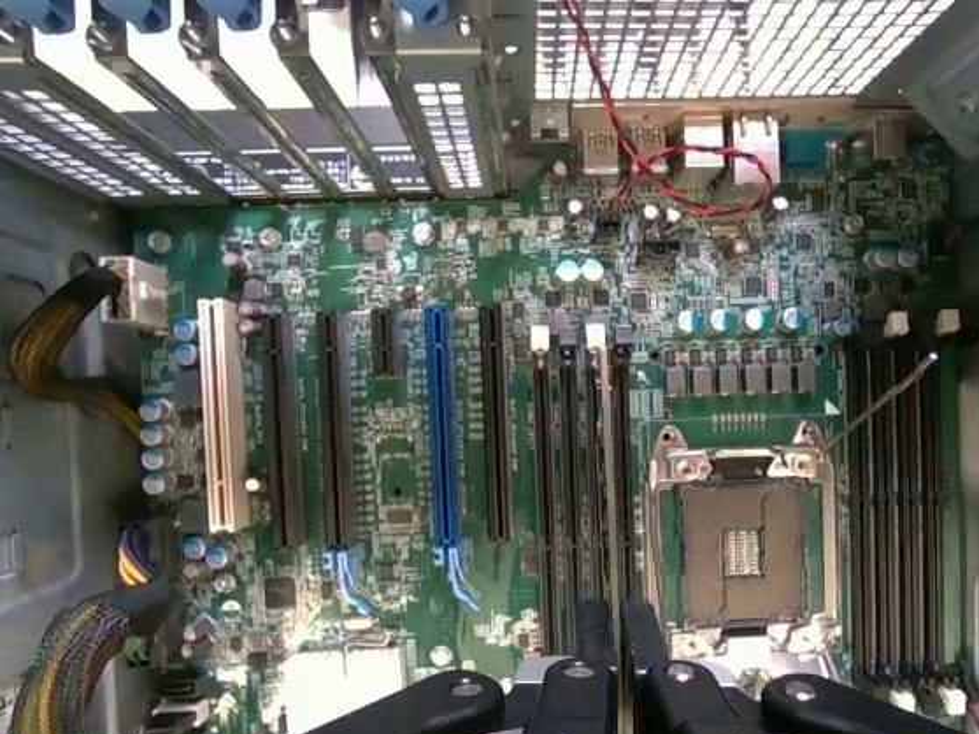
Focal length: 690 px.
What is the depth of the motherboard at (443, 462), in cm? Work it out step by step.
Physical size ≈ 32.4 cm
Opposite edges: (151, 499), (953, 399)
Apparent size = √((953 − 151)² + (499 − 399)²) = 808 px
Distance = focal length × physical size ÷ apparent size = 690 × 32.4 ÷ 808 = 27.7 cm
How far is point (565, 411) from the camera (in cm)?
27.0
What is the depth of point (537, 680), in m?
0.12
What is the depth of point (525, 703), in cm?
10.9
